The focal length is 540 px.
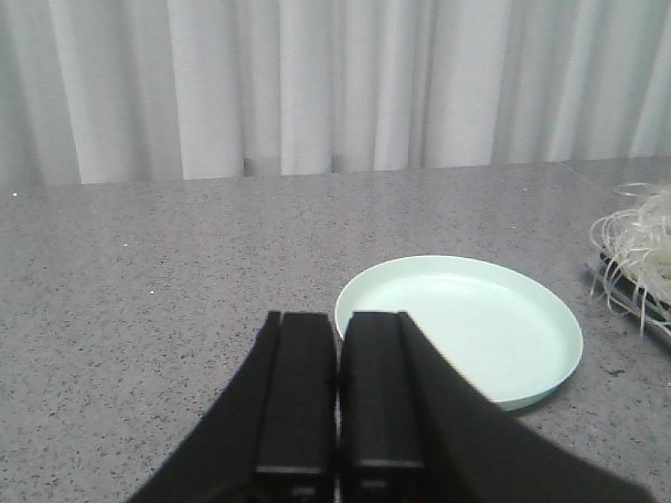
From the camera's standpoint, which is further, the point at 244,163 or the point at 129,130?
the point at 244,163

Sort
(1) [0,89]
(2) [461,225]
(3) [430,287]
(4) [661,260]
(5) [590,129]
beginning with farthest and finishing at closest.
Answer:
1. (5) [590,129]
2. (1) [0,89]
3. (2) [461,225]
4. (3) [430,287]
5. (4) [661,260]

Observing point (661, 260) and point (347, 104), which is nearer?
point (661, 260)

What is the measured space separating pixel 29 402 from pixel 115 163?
1.446 feet

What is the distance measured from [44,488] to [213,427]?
0.308 metres

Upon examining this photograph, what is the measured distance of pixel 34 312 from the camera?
0.476m

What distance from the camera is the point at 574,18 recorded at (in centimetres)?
71.8

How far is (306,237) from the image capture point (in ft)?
1.976

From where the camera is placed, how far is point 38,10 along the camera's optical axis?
2.155ft

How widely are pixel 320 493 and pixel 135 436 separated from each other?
320 mm

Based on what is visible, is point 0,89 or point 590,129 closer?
point 0,89

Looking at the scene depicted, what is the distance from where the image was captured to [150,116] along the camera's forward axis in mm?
749

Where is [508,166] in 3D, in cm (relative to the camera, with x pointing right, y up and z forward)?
(26.3, 13.1, 81.9)

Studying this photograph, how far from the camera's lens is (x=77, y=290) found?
1.660 ft

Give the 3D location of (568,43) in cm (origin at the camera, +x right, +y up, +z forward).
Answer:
(32.0, 28.5, 73.1)

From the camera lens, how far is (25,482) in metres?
0.325

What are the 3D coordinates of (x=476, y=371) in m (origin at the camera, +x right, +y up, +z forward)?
(0.103, -0.088, 0.403)

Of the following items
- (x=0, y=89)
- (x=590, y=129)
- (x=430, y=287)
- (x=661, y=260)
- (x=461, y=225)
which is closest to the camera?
(x=661, y=260)

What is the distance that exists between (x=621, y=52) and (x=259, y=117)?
526 mm

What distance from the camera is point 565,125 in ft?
2.563

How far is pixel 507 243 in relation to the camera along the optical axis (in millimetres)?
595

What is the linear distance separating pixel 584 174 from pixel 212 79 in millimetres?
545

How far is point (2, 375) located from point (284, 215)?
33.6 centimetres
